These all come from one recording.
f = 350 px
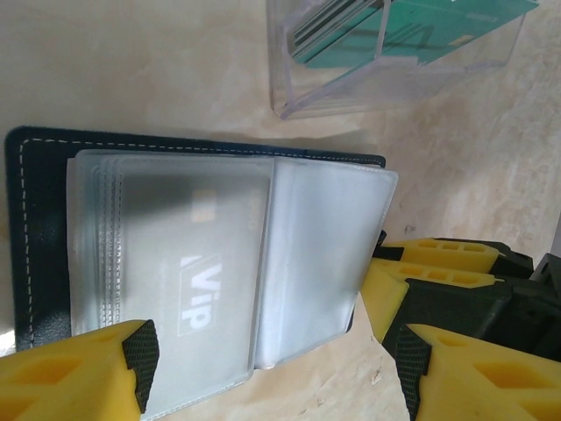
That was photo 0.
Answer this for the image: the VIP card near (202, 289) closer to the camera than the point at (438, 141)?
yep
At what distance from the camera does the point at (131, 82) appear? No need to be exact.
102 millimetres
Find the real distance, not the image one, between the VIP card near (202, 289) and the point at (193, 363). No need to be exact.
30 millimetres
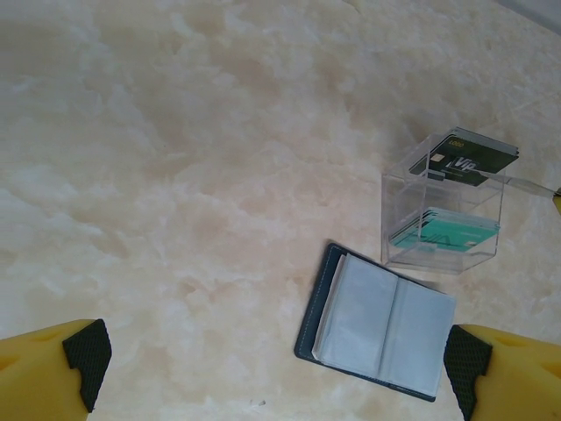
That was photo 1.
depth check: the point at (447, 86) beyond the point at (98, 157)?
yep
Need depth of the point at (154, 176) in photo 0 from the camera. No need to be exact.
102 millimetres
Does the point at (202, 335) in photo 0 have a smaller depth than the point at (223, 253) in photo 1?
yep
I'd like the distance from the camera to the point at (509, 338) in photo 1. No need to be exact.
80 millimetres
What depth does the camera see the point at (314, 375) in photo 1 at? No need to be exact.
294 millimetres
